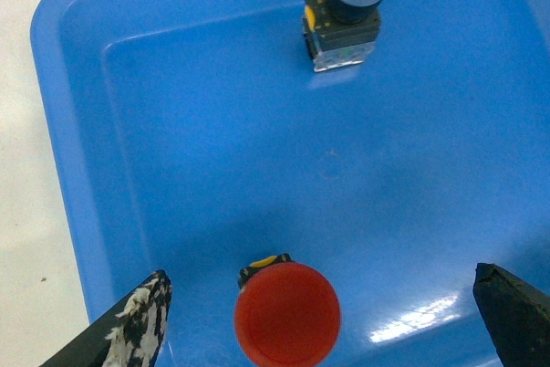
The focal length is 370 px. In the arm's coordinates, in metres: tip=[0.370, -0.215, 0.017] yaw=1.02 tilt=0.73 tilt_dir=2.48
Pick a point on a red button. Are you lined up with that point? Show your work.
Red button: at (287, 316)
Spot straight below the gripper: (310, 281)
Gap right in the picture ~ -0.009 m
Gap up in the picture ~ -0.012 m
Picture right, in the arm's axes = (cos(yaw), sin(yaw)) = (cos(1.02), sin(1.02)) = (0.523, 0.852)
Picture up, in the arm's axes = (-sin(yaw), cos(yaw)) = (-0.852, 0.523)
Move = gap right * picture right + gap up * picture up = -0.009 * (0.523, 0.852) + (-0.012) * (-0.852, 0.523) = (0.006, -0.014) m
Goal = tip + move = (0.370, -0.215) + (0.006, -0.014) = (0.376, -0.229) m
Distance to move = sqrt(0.006**2 + (-0.014)**2) = 0.015 m
Lined up (within 0.02 m)? 0.015 < 0.02, so yes
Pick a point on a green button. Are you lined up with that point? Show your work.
Green button: at (351, 8)
Spot straight below the gripper: (310, 281)
Gap right in the picture ~ 0.025 m
Gap up in the picture ~ 0.123 m
Picture right, in the arm's axes = (cos(yaw), sin(yaw)) = (cos(1.02), sin(1.02)) = (0.523, 0.852)
Picture up, in the arm's axes = (-sin(yaw), cos(yaw)) = (-0.852, 0.523)
Move = gap right * picture right + gap up * picture up = 0.025 * (0.523, 0.852) + 0.123 * (-0.852, 0.523) = (-0.092, 0.086) m
Goal = tip + move = (0.370, -0.215) + (-0.092, 0.086) = (0.278, -0.129) m
Distance to move = sqrt((-0.092)**2 + 0.086**2) = 0.126 m
Lined up (within 0.02 m)? 0.126 >= 0.02, so no
